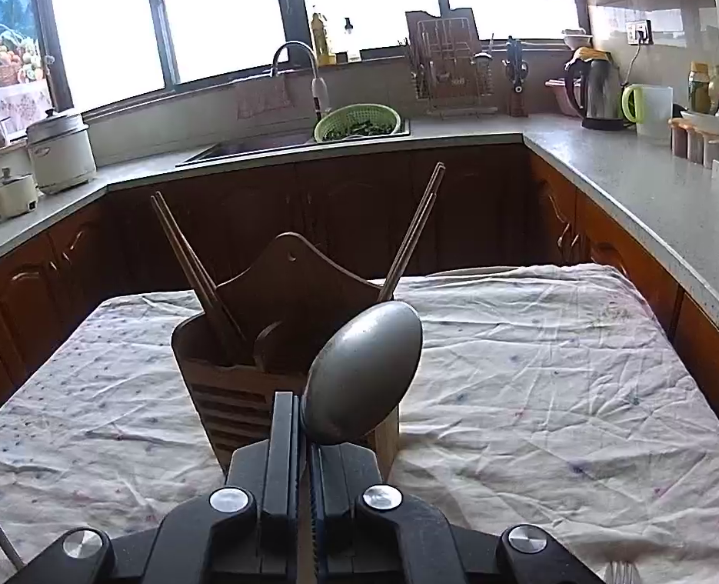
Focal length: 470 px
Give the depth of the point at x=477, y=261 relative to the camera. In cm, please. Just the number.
150
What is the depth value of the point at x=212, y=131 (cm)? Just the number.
194
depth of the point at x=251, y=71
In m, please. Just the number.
1.97
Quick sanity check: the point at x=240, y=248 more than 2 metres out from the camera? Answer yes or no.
no
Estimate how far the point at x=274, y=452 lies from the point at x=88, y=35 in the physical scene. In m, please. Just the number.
2.67
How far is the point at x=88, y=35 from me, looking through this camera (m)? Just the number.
1.92
